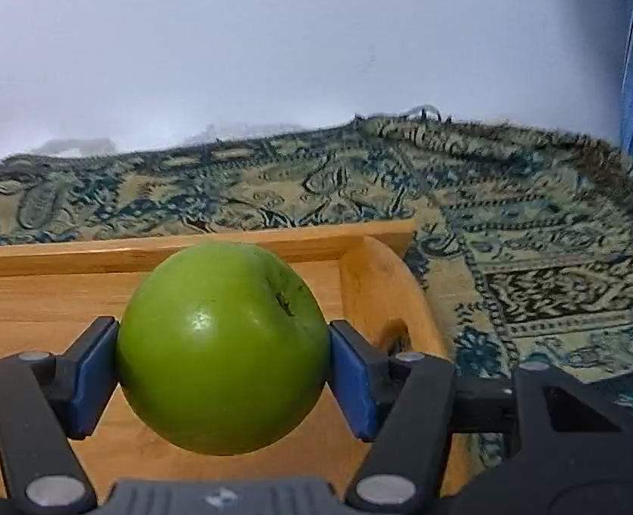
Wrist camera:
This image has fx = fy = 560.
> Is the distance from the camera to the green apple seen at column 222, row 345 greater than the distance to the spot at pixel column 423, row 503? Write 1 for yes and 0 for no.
1
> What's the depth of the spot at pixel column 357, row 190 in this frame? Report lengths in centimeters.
Roughly 40.6 cm.
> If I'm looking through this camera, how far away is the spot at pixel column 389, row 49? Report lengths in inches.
Roughly 21.7 in.
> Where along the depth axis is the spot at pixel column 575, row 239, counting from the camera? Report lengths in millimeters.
Roughly 340 mm.
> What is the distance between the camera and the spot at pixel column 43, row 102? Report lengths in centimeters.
Roughly 55.9 cm.
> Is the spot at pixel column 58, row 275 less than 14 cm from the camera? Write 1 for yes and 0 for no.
0
